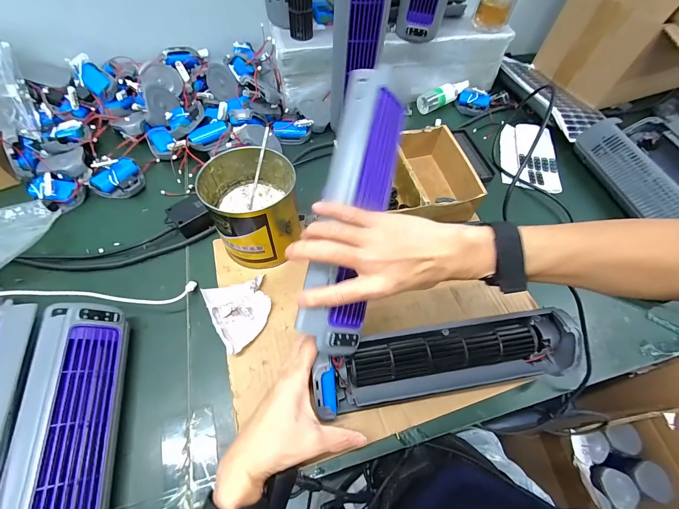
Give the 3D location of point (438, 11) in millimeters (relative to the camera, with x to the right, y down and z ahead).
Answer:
(181, -445, 550)

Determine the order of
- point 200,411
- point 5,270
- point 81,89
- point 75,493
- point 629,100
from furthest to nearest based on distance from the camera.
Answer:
point 629,100 → point 81,89 → point 5,270 → point 200,411 → point 75,493

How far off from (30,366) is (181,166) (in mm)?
359

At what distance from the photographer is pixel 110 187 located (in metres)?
0.491

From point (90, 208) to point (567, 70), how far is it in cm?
106.2

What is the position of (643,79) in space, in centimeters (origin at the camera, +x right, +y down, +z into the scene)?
(66.7, -38.4, 65.8)

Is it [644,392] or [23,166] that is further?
[644,392]

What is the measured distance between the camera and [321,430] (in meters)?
0.281

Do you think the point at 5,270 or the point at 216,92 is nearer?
the point at 5,270

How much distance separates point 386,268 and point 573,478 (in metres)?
0.609

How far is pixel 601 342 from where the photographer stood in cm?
42.4

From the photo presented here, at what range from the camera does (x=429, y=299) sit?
1.441ft

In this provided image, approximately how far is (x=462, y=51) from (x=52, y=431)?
0.873 m

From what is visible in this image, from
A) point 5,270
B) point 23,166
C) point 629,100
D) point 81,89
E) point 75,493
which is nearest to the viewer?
point 75,493

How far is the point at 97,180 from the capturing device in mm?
489

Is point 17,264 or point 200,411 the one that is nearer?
point 200,411

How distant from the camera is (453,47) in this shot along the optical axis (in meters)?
0.624

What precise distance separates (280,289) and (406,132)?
1.160ft

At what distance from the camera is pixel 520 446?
24.46 inches

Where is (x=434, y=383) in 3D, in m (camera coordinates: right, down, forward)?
(0.117, 0.159, 0.369)

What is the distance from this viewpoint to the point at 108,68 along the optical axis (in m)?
0.580

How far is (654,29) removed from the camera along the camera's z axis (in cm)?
58.5

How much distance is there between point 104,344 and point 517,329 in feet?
1.586
